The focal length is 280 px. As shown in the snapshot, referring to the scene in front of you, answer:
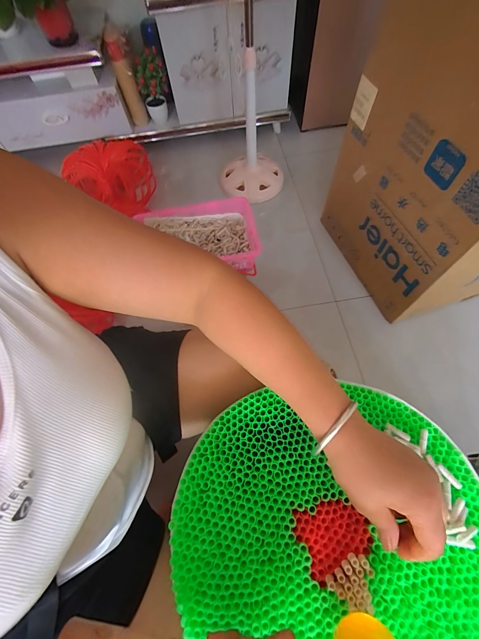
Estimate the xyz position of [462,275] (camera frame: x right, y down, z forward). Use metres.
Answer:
(0.583, -0.116, 0.740)

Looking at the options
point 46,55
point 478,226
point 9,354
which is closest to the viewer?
point 9,354

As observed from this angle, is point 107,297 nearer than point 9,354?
No

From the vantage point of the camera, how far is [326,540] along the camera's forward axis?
1.004ft

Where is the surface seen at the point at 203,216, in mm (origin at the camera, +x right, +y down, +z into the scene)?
(-100, -288, 789)

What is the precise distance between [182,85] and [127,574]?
150.2 centimetres

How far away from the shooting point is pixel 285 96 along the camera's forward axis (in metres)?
1.21

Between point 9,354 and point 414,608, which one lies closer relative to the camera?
point 9,354

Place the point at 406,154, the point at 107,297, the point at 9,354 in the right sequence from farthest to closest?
the point at 406,154 > the point at 107,297 > the point at 9,354

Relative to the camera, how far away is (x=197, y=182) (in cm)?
145.0

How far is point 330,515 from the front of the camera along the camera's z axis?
0.31m

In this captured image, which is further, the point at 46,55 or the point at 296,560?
the point at 46,55

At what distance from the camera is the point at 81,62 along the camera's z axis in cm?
105.0

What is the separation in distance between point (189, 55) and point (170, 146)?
0.40 meters

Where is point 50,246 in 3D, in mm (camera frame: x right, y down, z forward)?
(-139, -54, 208)

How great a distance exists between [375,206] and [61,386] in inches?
35.07

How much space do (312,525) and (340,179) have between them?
0.98m

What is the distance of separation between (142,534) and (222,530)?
0.754 feet

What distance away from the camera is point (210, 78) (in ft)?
3.62

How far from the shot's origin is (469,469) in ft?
1.07

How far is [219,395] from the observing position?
1.389ft

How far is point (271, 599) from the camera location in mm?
284

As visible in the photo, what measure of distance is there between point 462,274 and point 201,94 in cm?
117.8
